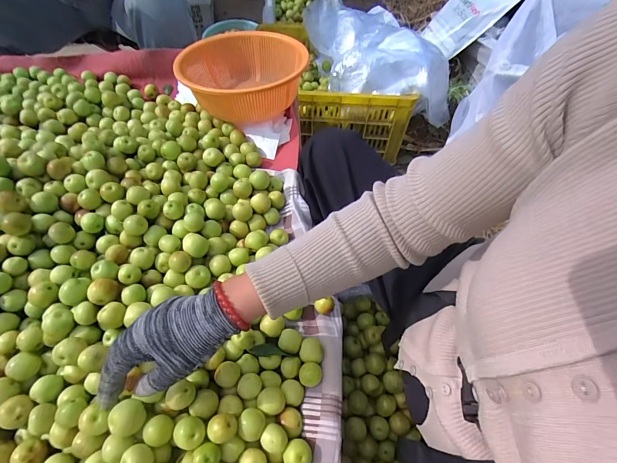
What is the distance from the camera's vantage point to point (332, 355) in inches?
17.89

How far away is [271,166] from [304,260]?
397 mm

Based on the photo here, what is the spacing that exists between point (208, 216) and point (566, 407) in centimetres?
50.5

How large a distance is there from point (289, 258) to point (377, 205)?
0.105 metres

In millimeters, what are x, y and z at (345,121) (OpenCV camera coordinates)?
(116, -347, 1020)

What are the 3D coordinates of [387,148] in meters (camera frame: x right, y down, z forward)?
(0.266, -0.278, 1.078)

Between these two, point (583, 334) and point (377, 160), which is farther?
point (377, 160)

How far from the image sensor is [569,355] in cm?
17.0

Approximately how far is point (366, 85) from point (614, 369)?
0.907 meters

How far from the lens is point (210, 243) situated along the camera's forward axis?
1.657 ft

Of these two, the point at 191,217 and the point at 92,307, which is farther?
the point at 191,217

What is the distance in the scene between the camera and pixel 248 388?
0.409m

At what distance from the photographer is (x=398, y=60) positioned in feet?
3.035

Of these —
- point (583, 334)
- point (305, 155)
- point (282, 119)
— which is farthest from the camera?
point (282, 119)

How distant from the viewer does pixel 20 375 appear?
41.6cm

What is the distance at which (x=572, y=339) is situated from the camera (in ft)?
0.558

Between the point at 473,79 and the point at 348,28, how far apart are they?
0.740 m

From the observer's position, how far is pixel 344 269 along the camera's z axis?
1.066 ft

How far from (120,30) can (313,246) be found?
1251 millimetres

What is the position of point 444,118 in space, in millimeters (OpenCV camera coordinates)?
(496, -412, 1178)

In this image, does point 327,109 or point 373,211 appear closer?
point 373,211

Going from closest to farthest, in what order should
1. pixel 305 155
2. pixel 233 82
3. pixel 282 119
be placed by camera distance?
pixel 305 155, pixel 282 119, pixel 233 82

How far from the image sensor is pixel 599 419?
0.156 metres
